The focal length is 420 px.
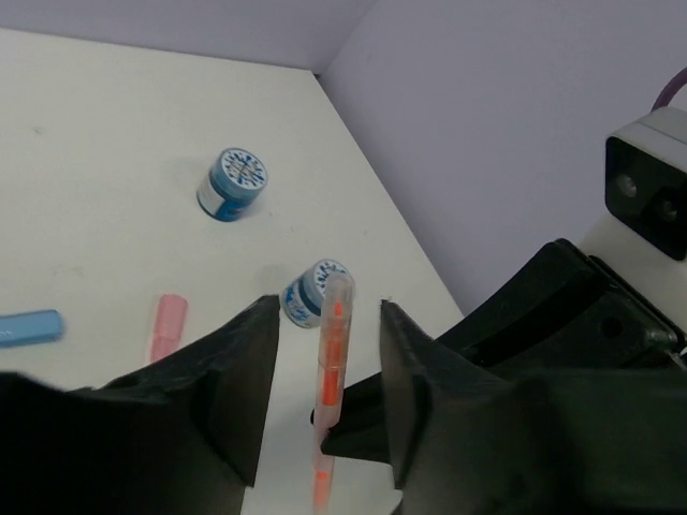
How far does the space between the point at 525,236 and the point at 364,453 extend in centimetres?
63.1

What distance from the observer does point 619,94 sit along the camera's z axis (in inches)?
22.85

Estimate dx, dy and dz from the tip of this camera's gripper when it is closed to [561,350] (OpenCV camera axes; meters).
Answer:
(0.083, 0.015, -0.001)

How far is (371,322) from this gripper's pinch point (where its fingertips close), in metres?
0.466

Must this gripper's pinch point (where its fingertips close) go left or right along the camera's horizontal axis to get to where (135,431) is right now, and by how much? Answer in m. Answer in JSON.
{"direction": "left", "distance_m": 0.019}

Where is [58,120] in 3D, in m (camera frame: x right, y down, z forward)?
(-0.316, -0.156, 0.463)

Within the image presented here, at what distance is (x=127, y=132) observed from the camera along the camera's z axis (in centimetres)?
50.9

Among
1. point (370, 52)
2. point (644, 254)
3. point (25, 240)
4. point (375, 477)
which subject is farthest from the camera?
point (370, 52)

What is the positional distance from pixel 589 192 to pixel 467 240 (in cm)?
21.4

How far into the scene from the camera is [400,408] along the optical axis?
0.079m

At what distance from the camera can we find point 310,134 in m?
0.742

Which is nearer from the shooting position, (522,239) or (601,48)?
(601,48)

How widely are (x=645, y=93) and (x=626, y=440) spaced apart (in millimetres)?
700

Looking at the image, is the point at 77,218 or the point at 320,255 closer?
the point at 77,218

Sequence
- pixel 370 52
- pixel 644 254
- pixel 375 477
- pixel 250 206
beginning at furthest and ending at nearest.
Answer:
1. pixel 370 52
2. pixel 250 206
3. pixel 375 477
4. pixel 644 254

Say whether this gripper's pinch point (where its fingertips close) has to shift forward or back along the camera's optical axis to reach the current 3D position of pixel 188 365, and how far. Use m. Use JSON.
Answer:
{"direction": "back", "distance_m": 0.064}

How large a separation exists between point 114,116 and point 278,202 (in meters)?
0.230

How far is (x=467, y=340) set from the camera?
0.168m

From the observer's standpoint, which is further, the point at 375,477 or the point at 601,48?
the point at 601,48

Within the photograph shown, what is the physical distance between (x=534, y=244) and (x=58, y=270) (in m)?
0.663

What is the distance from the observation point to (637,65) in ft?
1.842

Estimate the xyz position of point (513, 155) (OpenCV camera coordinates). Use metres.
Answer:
(0.278, -0.174, 0.687)

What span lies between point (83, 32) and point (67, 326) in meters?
0.396

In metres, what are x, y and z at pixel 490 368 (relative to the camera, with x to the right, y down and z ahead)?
(0.055, 0.040, 0.158)

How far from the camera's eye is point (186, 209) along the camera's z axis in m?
0.508

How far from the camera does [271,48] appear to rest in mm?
740

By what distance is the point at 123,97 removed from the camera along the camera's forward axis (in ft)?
1.750
